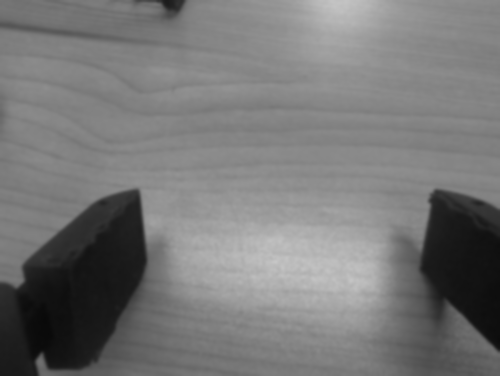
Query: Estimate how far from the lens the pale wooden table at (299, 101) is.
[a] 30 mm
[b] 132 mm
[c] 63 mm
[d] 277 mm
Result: b
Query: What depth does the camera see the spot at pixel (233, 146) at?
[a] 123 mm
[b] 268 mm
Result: a
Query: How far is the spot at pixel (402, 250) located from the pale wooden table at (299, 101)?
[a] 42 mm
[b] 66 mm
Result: b
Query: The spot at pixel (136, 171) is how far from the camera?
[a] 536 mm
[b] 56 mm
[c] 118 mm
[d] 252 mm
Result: c
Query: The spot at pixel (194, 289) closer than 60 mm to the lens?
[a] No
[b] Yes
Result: a
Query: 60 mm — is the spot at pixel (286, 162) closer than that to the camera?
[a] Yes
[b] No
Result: b
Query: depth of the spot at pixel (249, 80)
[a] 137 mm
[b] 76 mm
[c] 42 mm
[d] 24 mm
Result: a
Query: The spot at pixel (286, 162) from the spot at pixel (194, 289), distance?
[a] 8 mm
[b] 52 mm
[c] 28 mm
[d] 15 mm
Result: b
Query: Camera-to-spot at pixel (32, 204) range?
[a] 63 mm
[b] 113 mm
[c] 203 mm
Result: b
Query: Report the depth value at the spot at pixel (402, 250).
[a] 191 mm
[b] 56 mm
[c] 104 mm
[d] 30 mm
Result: c
